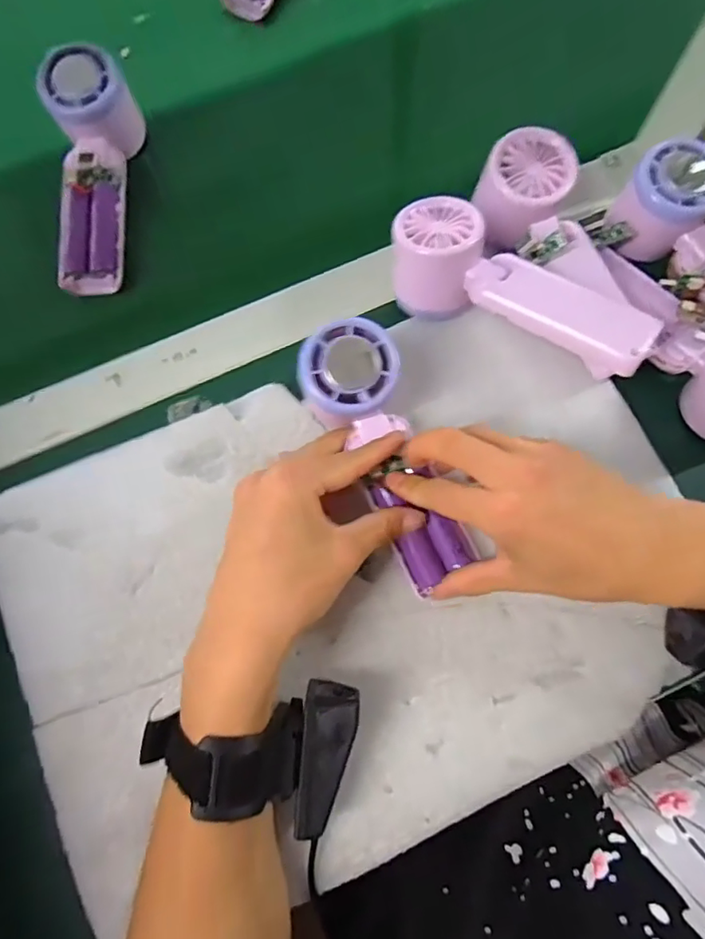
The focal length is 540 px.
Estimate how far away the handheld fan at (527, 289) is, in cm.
33.5
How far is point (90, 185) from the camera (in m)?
0.371
